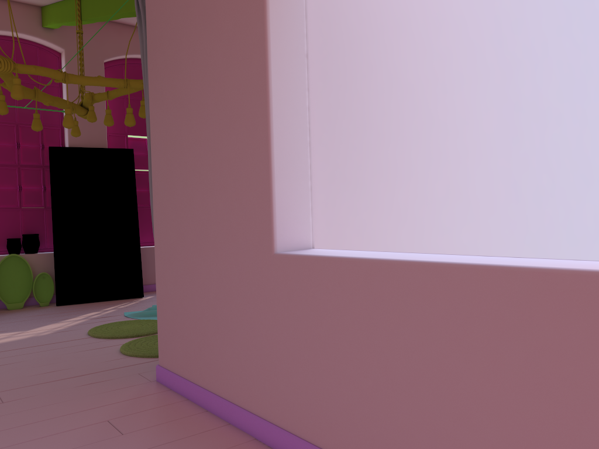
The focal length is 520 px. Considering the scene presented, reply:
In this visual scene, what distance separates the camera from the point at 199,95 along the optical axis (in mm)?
2924

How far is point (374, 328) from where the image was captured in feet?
6.29

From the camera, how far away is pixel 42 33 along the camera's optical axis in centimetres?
721

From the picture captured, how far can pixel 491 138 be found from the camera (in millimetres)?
3645

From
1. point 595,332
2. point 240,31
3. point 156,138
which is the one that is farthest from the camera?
point 156,138

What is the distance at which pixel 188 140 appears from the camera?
3.06 meters

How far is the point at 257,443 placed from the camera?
2.52 meters

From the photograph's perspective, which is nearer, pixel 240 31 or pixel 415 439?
pixel 415 439

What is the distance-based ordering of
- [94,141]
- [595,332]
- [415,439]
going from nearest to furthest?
[595,332], [415,439], [94,141]

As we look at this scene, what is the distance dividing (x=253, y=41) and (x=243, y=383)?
1705 millimetres

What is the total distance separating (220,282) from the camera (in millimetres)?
2820

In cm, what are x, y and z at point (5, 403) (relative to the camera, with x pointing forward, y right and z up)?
(321, -182, -107)

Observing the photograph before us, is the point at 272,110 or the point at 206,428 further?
the point at 206,428

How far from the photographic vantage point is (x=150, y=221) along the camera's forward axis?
8394 mm

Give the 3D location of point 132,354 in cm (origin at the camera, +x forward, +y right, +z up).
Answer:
(422, -136, -101)

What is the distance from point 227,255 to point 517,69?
2.66 meters

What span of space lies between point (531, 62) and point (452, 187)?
1420 mm

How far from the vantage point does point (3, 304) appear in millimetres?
6898

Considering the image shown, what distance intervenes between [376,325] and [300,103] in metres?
1.17

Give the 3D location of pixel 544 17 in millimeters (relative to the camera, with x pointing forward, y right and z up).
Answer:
(4111, 1945, 1691)

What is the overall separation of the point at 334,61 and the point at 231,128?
0.66 meters

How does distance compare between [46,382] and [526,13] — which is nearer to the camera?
[46,382]

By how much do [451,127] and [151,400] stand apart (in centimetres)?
255
